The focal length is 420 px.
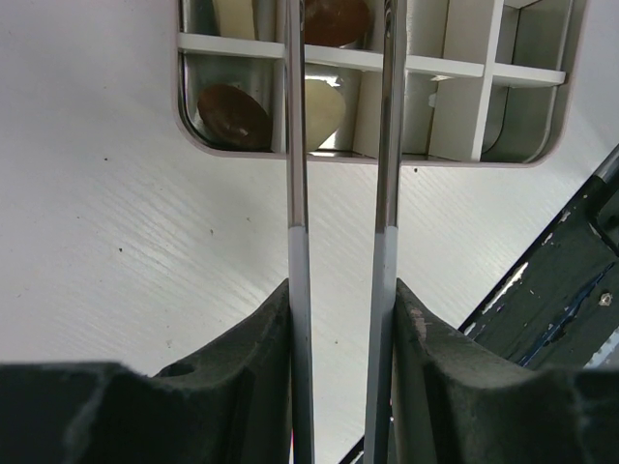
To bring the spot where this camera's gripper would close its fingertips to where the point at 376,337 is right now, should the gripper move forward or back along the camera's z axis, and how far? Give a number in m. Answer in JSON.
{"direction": "back", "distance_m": 0.035}

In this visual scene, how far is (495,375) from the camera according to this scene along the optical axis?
64 millimetres

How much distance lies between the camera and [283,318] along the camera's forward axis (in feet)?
0.359

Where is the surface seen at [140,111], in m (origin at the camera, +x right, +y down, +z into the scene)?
(-0.081, -0.059, 0.211)

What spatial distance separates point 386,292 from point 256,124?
120 mm

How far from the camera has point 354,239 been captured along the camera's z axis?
0.821ft

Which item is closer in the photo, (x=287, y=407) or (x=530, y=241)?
(x=287, y=407)

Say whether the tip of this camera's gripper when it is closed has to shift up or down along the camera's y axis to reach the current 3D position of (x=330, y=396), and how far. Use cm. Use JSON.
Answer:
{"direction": "down", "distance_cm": 9.1}

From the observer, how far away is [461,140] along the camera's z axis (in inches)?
7.94

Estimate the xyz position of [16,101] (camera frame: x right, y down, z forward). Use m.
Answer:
(-0.132, -0.059, 0.202)

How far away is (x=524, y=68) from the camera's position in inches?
7.41

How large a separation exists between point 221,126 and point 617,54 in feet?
0.828

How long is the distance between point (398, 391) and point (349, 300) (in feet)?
0.476

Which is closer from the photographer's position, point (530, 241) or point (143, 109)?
point (143, 109)

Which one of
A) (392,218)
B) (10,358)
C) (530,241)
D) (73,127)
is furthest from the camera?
(530,241)

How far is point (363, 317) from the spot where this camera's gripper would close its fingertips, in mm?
125

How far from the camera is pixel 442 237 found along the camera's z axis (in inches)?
10.30

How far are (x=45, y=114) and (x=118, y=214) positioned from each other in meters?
0.055

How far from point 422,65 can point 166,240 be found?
156 mm

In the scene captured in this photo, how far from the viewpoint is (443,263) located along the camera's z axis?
0.267m

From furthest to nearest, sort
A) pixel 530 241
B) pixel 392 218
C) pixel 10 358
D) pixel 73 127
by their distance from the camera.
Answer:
pixel 530 241 → pixel 10 358 → pixel 73 127 → pixel 392 218

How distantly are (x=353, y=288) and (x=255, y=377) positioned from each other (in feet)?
0.612

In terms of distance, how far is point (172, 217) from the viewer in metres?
0.228

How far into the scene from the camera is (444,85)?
0.218 metres

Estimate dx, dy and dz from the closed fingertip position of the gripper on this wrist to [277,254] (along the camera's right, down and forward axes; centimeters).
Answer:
(-3.0, -0.6, 9.6)

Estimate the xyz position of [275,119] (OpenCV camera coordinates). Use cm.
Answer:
(-1.6, -5.4, 20.4)
